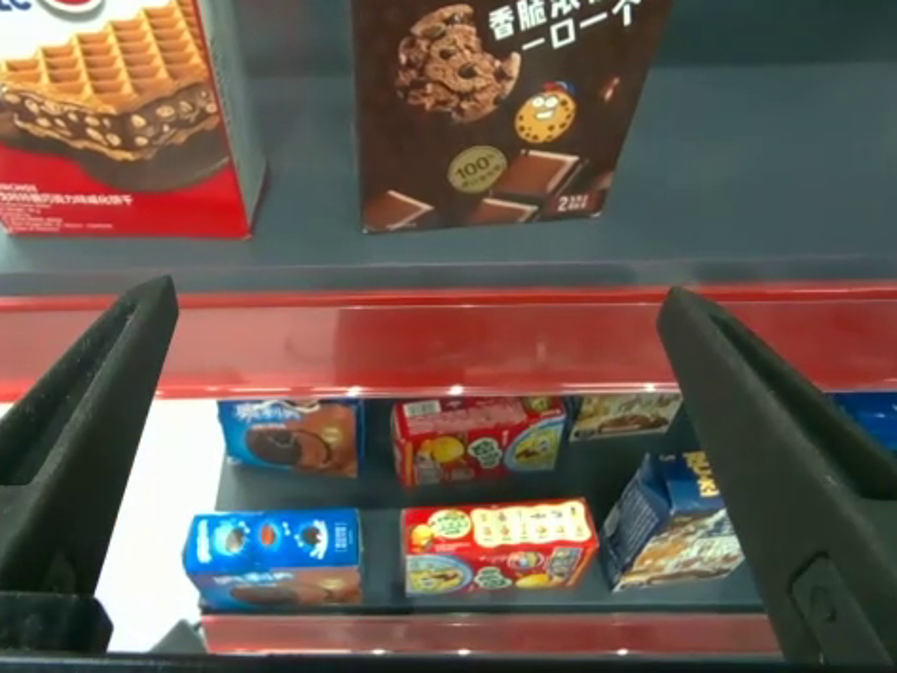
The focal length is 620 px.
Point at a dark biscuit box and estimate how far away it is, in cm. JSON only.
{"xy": [509, 105], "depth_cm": 17.5}
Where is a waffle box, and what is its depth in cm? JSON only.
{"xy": [86, 105], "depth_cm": 18.3}
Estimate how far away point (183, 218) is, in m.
0.219
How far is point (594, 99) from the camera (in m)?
0.175
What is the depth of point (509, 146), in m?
0.187
